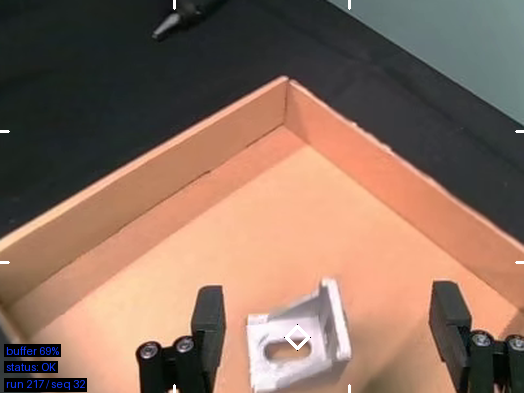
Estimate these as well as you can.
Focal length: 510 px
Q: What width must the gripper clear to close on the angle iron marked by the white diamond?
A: About 1.3 inches.
